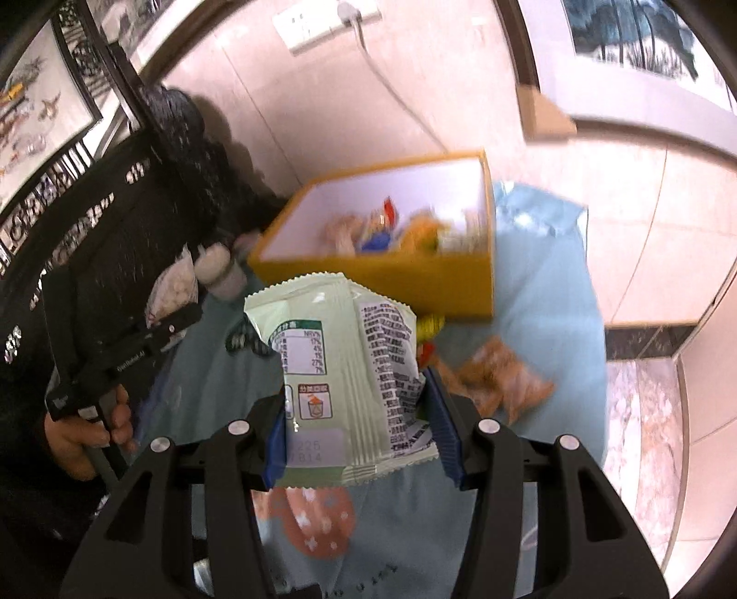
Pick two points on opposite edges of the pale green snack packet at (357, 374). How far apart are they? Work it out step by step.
Physical span: about 4.9 cm
Edge pixels: (284, 388), (416, 364)
Span in the image = sqrt((416 - 284)^2 + (388 - 364)^2) = 134 px
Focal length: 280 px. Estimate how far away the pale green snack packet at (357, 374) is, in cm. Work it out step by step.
Depth = focal length * physical span / span in the image = 280 * 4.9 / 134 = 10.2 cm
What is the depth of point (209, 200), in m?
0.570
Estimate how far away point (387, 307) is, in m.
0.115
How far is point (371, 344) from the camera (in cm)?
10.5
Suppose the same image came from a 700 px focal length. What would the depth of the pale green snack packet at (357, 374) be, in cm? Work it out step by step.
Depth = focal length * physical span / span in the image = 700 * 4.9 / 134 = 25.6 cm
